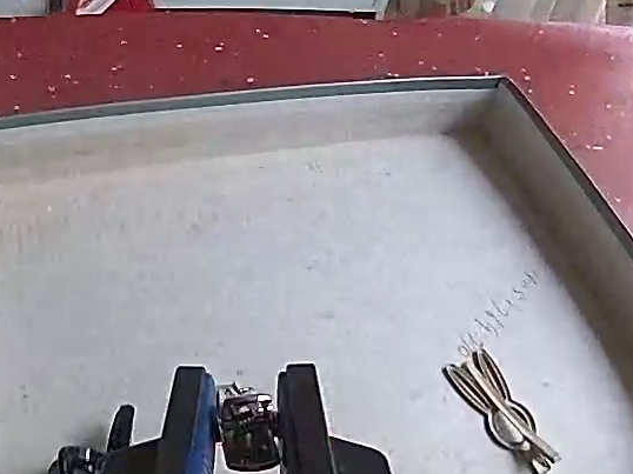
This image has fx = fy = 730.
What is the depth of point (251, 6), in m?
1.370
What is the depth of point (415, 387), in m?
0.260
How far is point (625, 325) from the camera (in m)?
0.287
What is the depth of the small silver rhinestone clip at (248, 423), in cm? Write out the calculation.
Actual size ≈ 1.6 cm
Edges: (246, 388), (252, 473)
Apparent size = √((252 − 246)² + (473 − 388)²) = 85 px
Distance from the camera = focal length × actual size ÷ apparent size = 730 × 1.6 ÷ 85 = 13.7 cm
